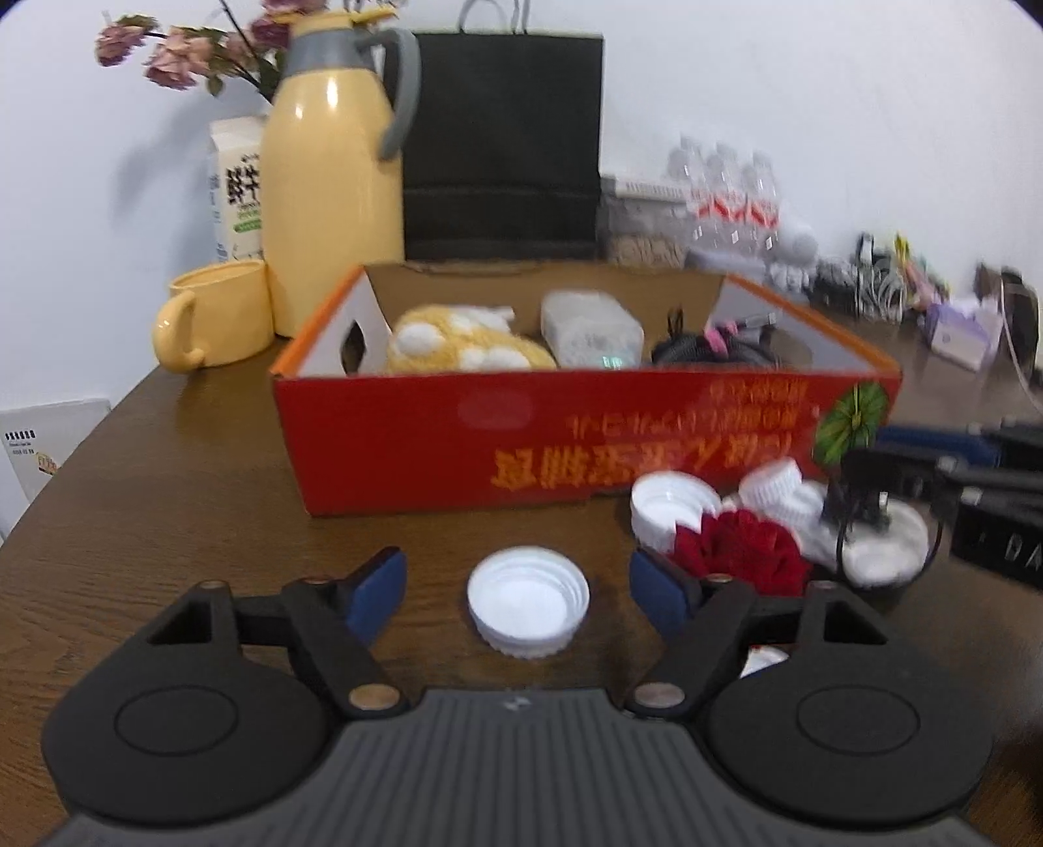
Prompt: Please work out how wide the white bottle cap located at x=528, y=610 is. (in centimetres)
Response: 4.1 cm.

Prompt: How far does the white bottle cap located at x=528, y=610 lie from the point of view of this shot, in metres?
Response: 0.156 m.

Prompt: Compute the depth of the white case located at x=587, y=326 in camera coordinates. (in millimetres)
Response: 336 mm.

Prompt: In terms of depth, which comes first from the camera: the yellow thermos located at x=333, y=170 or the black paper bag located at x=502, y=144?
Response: The yellow thermos.

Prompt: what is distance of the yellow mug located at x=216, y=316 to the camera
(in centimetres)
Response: 34.3 cm.

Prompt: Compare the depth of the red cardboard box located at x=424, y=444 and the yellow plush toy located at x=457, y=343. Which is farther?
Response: The yellow plush toy.

